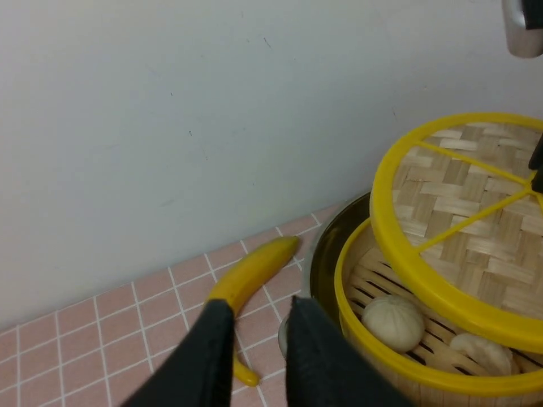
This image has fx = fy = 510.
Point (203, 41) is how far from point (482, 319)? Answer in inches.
12.9
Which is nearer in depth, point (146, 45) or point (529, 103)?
point (146, 45)
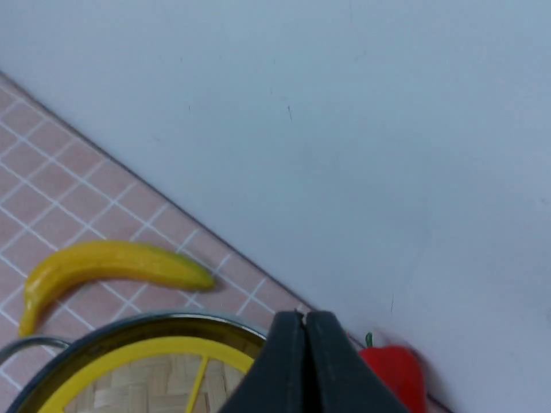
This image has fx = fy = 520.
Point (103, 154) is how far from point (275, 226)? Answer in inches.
11.0
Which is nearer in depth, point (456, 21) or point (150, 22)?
point (456, 21)
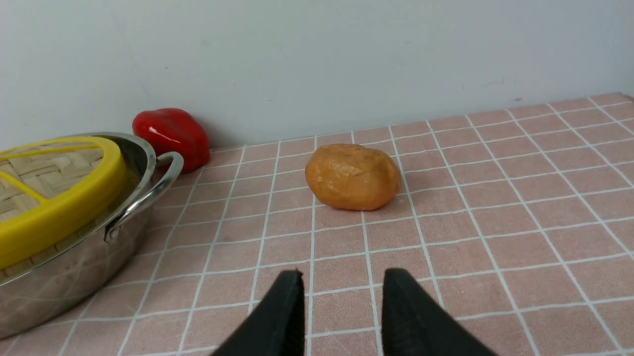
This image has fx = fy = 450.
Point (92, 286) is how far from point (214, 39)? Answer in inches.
12.3
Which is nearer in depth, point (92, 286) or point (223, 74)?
point (92, 286)
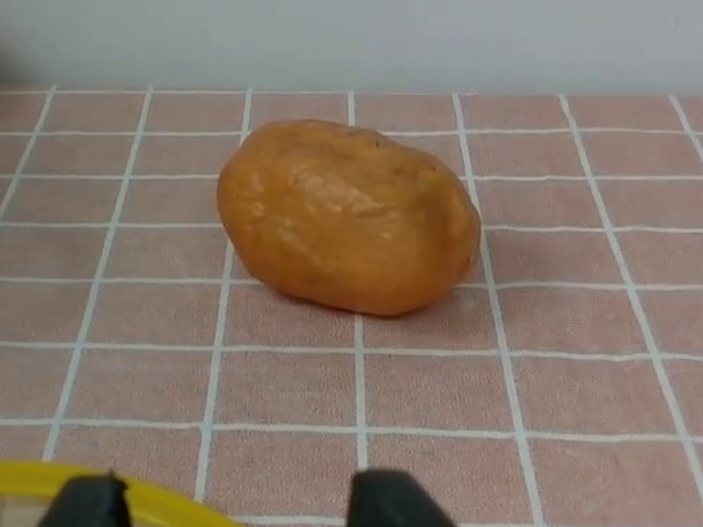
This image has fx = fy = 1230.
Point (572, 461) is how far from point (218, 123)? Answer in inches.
10.1
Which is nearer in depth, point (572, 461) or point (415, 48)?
point (572, 461)
